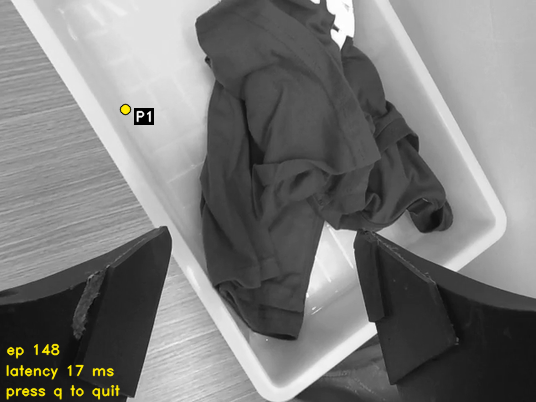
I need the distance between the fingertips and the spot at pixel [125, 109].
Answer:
approximately 200 millimetres
